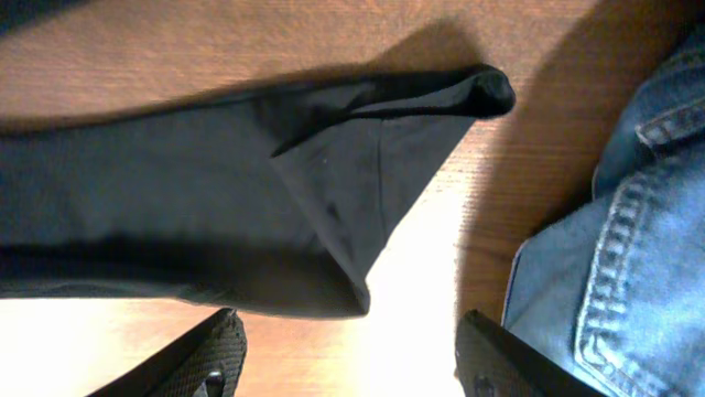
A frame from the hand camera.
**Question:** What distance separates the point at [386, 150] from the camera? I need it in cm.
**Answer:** The depth is 18.1 cm.

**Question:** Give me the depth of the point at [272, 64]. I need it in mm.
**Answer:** I'd say 170 mm.

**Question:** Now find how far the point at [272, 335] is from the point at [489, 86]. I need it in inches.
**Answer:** Approximately 7.6 in.

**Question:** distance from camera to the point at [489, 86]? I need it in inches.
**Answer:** About 6.7 in.

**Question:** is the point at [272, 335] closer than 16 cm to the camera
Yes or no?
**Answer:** No.

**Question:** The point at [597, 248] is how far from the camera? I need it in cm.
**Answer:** Its depth is about 15.3 cm.

